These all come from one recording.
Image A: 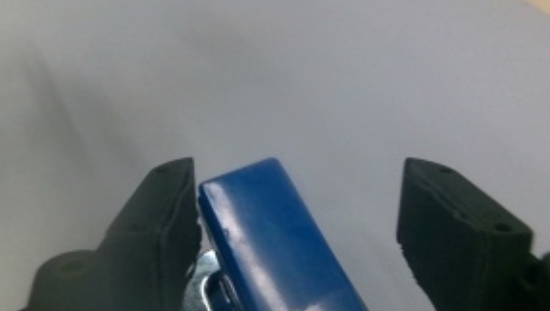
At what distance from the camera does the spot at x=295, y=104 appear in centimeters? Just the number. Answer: 21.1
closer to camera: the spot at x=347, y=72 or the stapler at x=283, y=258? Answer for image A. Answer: stapler at x=283, y=258
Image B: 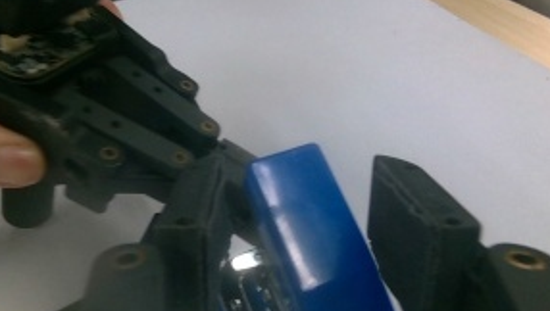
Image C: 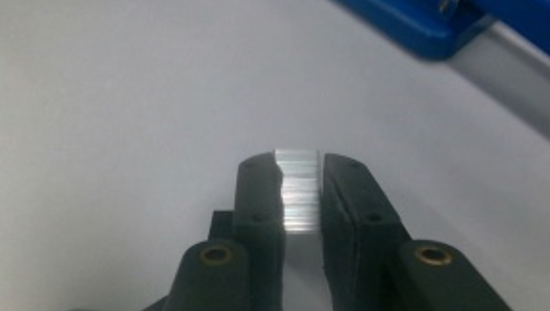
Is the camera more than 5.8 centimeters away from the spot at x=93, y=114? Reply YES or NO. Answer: YES
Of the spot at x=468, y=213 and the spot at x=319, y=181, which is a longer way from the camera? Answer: spot at x=468, y=213
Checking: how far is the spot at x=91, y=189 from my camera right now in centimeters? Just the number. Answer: 12.8
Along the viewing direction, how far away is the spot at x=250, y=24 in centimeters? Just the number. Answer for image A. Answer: 25.6
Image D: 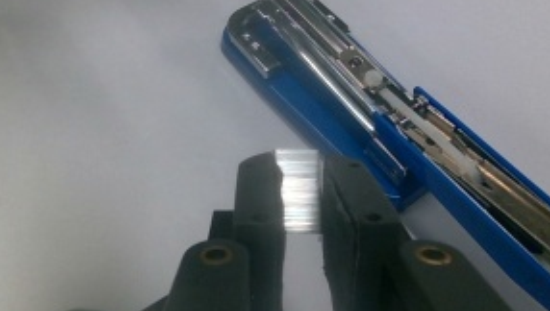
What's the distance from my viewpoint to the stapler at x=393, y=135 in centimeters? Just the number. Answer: 16.4
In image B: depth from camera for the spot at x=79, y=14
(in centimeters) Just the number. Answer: 16.2
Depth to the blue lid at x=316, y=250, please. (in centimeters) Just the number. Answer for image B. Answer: 10.4
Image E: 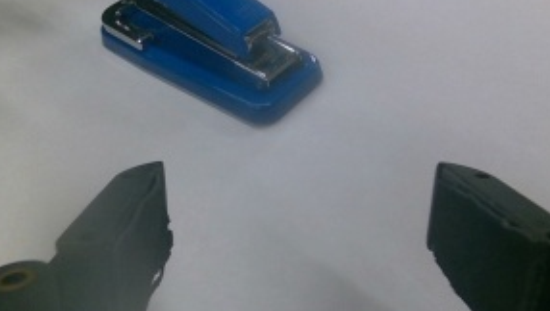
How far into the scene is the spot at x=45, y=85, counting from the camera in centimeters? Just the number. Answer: 22.7
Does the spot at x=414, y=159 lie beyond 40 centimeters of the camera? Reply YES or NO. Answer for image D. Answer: NO
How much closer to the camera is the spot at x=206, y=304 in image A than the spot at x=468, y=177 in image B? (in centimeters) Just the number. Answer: 9.7
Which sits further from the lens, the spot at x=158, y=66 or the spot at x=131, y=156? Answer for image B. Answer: spot at x=158, y=66
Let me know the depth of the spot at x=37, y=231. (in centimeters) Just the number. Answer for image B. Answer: 20.8
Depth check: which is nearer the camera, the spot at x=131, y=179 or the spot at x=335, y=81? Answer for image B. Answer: spot at x=131, y=179
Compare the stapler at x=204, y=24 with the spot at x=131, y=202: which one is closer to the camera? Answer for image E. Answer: spot at x=131, y=202
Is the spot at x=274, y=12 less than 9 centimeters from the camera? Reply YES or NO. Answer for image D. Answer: NO
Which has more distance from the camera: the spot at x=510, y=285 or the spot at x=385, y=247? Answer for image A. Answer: spot at x=385, y=247
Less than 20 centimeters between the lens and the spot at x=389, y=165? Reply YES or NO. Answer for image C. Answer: YES
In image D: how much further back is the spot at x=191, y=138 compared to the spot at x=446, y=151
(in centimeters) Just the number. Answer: 4.2
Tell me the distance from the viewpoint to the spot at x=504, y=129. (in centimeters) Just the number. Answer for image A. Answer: 20.0
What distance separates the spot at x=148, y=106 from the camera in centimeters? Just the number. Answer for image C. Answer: 14.3
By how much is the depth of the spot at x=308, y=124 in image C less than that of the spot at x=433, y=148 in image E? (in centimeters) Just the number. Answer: 4.2
